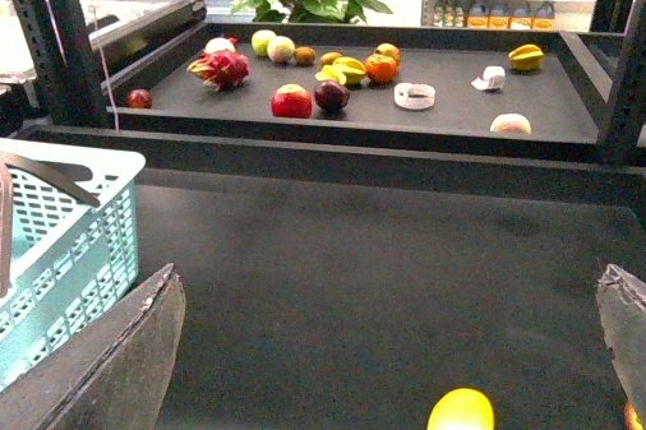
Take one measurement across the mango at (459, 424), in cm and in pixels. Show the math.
Physical size ≈ 6.6 cm
Endpoints: (427, 424), (494, 424)
Size in pixels = 494 - 427 = 67 px
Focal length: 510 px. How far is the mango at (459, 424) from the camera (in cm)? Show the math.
Depth = focal length * physical size / size in pixels = 510 * 6.6 / 67 = 50.2 cm
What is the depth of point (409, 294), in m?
0.700
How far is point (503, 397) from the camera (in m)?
0.561
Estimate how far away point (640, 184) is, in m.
0.835
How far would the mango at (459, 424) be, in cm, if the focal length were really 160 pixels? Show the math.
Depth = focal length * physical size / size in pixels = 160 * 6.6 / 67 = 15.8 cm
